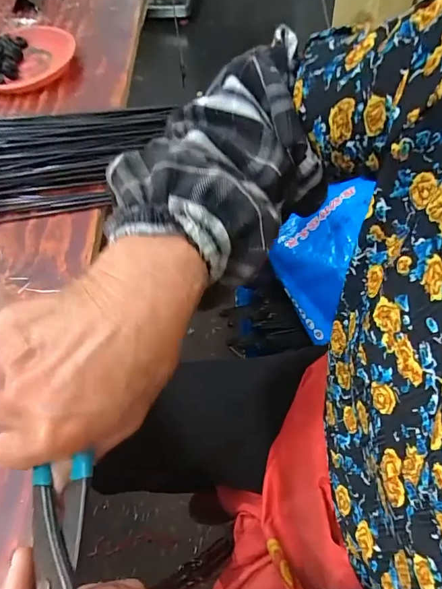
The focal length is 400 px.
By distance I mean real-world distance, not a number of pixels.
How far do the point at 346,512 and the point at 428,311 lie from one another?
155 millimetres

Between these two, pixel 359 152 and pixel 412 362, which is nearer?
pixel 412 362

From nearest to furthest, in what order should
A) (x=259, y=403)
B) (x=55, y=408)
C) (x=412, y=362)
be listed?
(x=55, y=408) < (x=412, y=362) < (x=259, y=403)

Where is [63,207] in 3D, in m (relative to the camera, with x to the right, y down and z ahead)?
(-0.175, -0.092, 0.459)

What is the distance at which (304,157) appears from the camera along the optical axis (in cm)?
26.2

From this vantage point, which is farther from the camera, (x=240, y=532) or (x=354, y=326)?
(x=240, y=532)

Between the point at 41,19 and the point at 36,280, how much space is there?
0.538m

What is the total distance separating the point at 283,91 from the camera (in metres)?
0.260

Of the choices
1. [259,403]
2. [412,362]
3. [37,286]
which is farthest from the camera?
[259,403]

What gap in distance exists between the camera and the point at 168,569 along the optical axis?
36.56 inches

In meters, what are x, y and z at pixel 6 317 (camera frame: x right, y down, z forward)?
(-0.099, 0.012, 0.183)

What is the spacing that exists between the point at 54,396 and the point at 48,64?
614mm

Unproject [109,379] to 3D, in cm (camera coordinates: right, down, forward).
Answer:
(-5.0, 3.9, 17.3)

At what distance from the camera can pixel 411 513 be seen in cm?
19.8

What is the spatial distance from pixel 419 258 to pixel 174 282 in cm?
12.5

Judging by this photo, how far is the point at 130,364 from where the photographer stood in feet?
0.583

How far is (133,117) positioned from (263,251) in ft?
1.131

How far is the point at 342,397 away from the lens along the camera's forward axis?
0.281m

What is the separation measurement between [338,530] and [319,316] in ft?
2.321

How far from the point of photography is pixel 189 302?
0.196 m

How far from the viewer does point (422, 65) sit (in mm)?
208

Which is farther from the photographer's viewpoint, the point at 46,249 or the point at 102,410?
the point at 46,249

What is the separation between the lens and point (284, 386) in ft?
1.500
